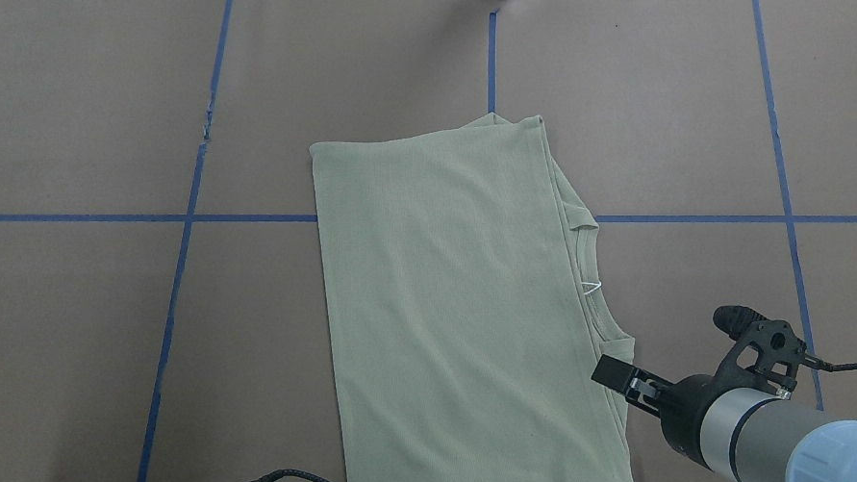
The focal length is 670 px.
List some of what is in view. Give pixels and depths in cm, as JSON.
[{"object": "green long-sleeve shirt", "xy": [470, 329], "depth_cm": 83.2}]
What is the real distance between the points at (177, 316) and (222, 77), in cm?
36.5
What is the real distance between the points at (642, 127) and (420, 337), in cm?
43.4
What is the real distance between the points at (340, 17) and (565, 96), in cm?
36.5
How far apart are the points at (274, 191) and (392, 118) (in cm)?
19.2
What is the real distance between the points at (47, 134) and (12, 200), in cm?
10.6
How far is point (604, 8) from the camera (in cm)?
102.8
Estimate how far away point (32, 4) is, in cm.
102.3
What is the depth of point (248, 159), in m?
0.93
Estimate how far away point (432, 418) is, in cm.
79.2
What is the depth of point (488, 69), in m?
0.98
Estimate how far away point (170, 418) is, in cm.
79.8
